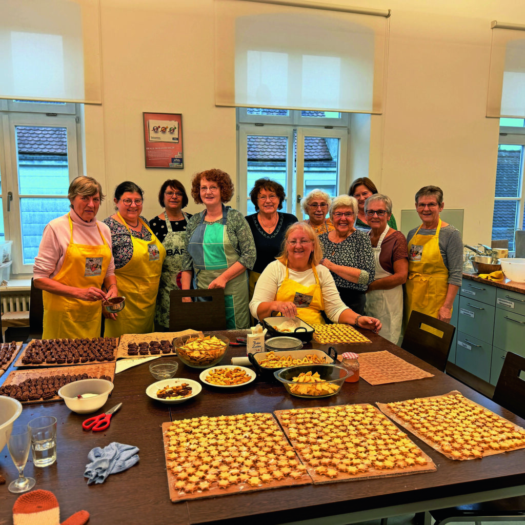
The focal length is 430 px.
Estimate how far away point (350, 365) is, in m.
1.61
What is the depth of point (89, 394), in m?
1.44
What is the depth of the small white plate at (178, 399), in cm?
152.9
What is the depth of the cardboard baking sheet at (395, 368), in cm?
175.9
